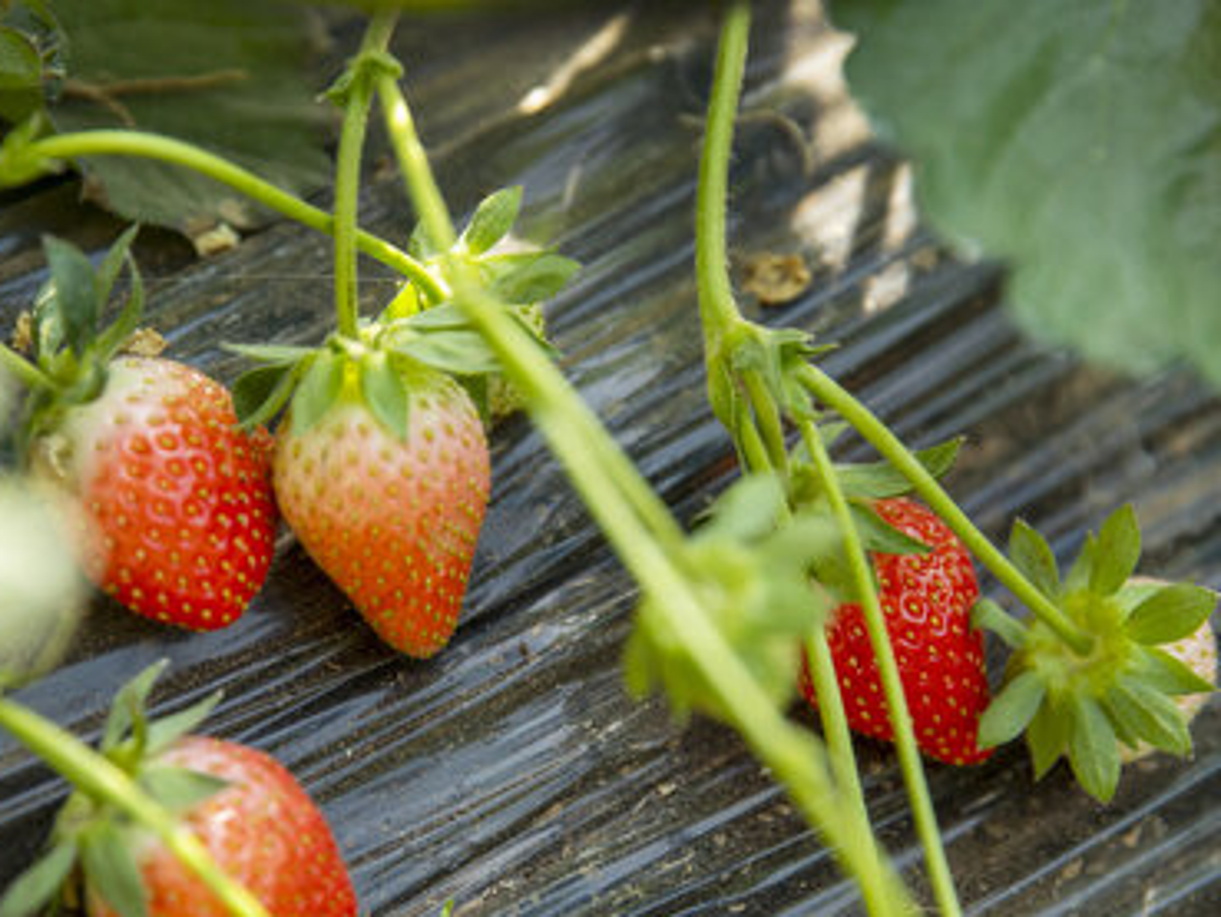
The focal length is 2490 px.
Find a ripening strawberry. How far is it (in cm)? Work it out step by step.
Pixel: (392, 508)
Edges: (352, 392), (418, 657)
Span in pixels = √((418 - 352)² + (657 - 392)²) = 273 px
Real span ≈ 3.8 cm
Depth = focal length · real span / span in pixels = 2490 · 3.8 / 273 = 34.7 cm
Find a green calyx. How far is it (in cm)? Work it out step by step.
Pixel: (408, 336)
Edges: (243, 425), (560, 256)
Span in pixels = √((560 - 243)² + (425 - 256)²) = 359 px
Real span ≈ 4.9 cm
Depth = focal length · real span / span in pixels = 2490 · 4.9 / 359 = 34.0 cm
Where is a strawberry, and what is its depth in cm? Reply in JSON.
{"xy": [177, 895], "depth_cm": 31.4}
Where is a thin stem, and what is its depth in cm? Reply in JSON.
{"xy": [663, 574], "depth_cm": 26.3}
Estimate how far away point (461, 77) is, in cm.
43.8
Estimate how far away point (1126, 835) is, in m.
0.378
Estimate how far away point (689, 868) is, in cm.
36.3
